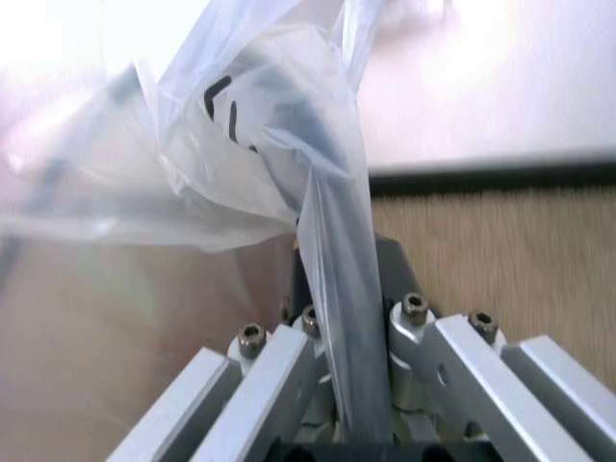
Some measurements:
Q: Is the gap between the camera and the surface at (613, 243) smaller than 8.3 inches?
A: No
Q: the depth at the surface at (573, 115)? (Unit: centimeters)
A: 36.3 centimeters
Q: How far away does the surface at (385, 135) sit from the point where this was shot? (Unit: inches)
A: 17.7 inches
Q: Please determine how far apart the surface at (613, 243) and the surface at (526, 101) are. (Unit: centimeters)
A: 17.8 centimeters
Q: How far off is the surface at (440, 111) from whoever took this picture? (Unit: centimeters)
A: 40.1 centimeters
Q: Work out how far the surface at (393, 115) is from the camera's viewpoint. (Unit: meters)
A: 0.424 meters
